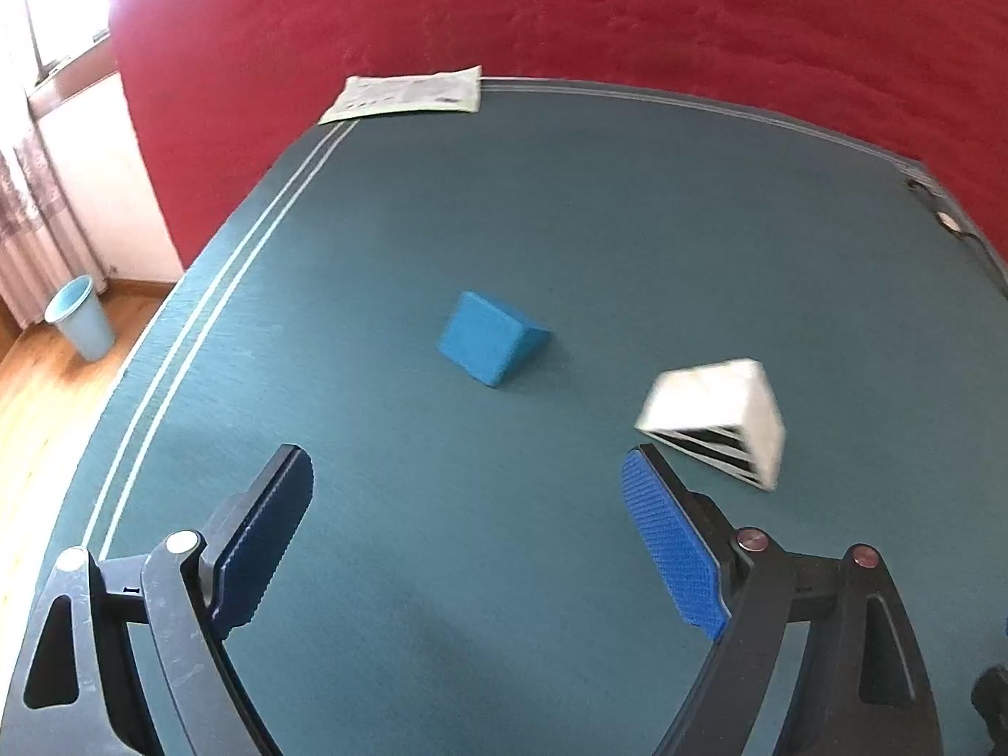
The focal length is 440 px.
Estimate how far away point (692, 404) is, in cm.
13.8
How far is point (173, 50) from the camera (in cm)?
43.4
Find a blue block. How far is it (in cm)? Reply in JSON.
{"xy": [489, 338], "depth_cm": 16.9}
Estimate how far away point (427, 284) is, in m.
0.211
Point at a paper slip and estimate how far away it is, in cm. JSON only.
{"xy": [445, 89], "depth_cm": 38.3}
